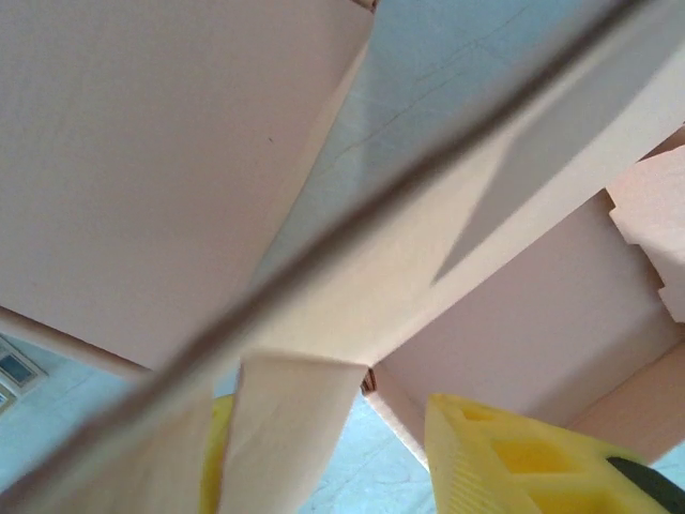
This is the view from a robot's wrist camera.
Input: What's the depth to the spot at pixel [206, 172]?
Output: About 134 mm.
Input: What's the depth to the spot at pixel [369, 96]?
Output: About 174 mm.
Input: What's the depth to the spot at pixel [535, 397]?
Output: About 207 mm.
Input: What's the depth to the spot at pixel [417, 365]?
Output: About 199 mm.
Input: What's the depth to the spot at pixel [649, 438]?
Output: About 187 mm.
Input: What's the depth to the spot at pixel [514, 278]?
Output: About 194 mm.
